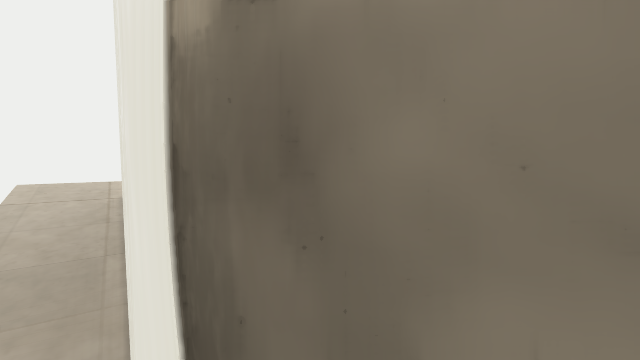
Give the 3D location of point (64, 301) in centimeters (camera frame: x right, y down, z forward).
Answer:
(-146.1, 69.5, 169.8)

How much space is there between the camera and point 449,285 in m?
0.091

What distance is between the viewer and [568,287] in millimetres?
67

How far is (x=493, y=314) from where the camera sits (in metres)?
0.080

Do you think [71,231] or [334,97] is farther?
[71,231]

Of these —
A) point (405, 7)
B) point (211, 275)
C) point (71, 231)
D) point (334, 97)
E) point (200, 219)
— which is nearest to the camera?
point (405, 7)

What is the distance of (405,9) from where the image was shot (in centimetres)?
10.1

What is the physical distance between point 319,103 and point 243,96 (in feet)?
0.359

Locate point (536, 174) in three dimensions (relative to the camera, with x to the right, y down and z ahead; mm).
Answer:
(52, -1, 71)

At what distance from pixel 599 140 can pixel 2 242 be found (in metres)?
3.178

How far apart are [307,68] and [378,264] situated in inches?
4.03

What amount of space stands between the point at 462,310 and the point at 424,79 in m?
0.072

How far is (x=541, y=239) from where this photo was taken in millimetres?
70

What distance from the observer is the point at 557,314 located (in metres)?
0.068

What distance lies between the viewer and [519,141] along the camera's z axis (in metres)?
0.073

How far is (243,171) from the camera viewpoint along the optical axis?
0.787 feet

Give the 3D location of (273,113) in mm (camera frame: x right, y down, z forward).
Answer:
(-30, -42, 189)

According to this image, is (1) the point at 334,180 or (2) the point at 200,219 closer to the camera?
(1) the point at 334,180

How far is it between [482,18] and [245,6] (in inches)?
7.62

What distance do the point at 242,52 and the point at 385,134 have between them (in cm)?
16.9

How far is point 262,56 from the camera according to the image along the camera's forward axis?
200 mm

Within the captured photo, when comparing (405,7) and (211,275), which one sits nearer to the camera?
(405,7)

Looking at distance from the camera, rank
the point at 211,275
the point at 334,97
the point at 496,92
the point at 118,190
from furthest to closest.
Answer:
the point at 118,190
the point at 211,275
the point at 334,97
the point at 496,92
